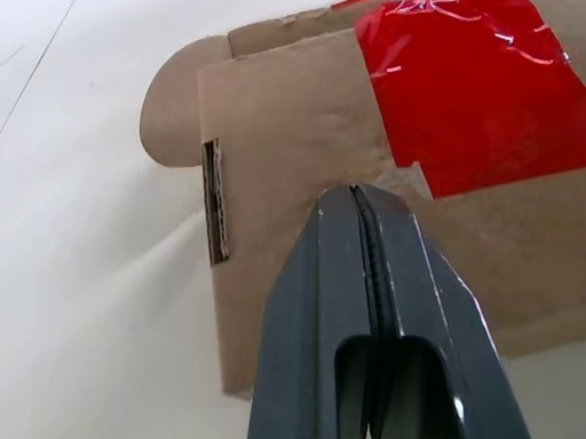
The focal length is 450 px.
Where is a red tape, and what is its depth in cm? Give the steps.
Pixel: (483, 78)
Edge pixels: (382, 118), (569, 61)
Apparent size = sqrt((569 - 382)**2 + (118 - 61)**2) = 195 px
True size ~ 5.2 cm
Distance from the camera = focal length * true size / apparent size = 450 * 5.2 / 195 = 12.0 cm
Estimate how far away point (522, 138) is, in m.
0.107
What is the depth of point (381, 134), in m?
0.113
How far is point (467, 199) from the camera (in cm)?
10.1
